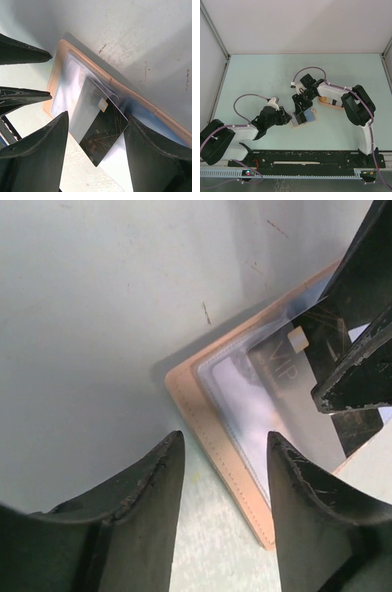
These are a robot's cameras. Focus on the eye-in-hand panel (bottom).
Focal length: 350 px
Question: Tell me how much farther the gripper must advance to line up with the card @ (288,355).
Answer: 4.5 cm from the fingertips.

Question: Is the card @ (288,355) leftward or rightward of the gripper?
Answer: Right for the card @ (288,355).

